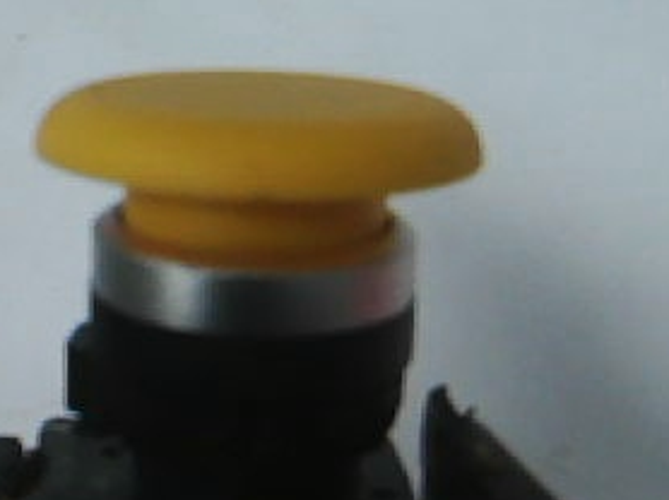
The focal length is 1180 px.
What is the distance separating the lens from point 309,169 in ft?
0.303

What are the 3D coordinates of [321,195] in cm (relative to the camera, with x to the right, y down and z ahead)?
(-0.1, -0.4, 9.4)

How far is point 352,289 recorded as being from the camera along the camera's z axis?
0.097m

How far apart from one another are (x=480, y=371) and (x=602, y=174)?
0.047 m

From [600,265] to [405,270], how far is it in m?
0.149

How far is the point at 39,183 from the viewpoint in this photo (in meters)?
0.256

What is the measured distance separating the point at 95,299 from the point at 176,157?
1.7cm

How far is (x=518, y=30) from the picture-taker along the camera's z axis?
245mm

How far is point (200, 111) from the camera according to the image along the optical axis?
0.316 ft

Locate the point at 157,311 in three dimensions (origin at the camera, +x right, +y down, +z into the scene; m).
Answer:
(-0.014, 0.005, 0.095)

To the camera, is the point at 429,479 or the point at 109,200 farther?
the point at 109,200

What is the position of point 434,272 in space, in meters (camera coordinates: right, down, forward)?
(0.020, 0.005, 0.249)

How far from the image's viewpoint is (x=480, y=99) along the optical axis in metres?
0.246

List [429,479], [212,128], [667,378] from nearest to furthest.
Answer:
1. [212,128]
2. [429,479]
3. [667,378]

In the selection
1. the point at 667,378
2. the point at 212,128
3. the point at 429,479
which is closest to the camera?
the point at 212,128

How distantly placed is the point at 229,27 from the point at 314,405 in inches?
6.52

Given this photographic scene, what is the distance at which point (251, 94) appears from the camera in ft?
0.361

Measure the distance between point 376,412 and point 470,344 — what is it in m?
0.147

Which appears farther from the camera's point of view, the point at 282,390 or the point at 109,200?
the point at 109,200

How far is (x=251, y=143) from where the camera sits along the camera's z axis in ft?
0.300

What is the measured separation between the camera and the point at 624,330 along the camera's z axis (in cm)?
24.4

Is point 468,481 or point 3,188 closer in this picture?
point 468,481
